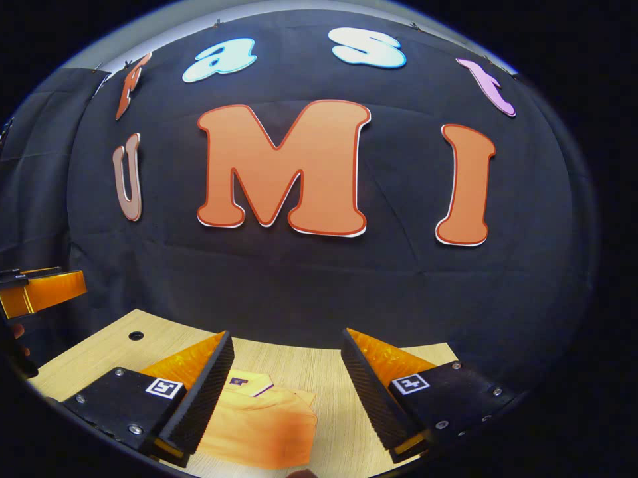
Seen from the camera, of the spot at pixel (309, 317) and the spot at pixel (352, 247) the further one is the spot at pixel (309, 317).
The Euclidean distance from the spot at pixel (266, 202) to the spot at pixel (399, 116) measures 324 mm.
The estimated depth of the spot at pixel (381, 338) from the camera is 491 mm.
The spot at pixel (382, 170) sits 353 mm from the camera.
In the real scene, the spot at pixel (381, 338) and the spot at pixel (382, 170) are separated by 453 mm, point to point.
